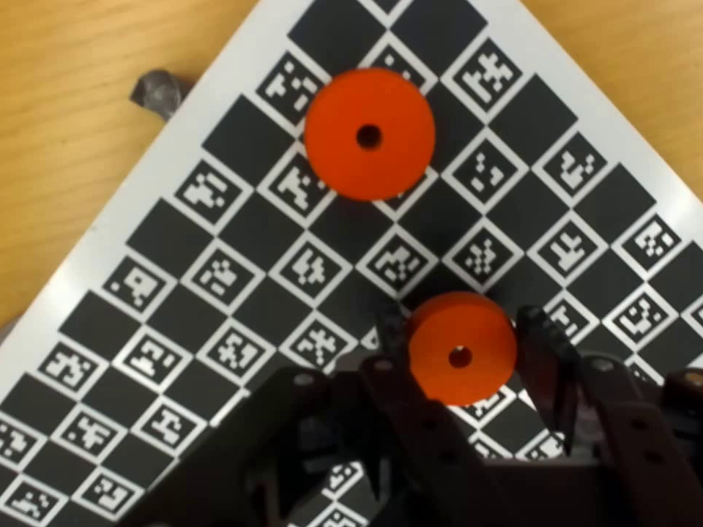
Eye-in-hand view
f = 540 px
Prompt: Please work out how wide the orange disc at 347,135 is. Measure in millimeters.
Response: 36mm, roughly.

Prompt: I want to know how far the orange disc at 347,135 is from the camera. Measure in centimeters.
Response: It's roughly 14.8cm from the lens.

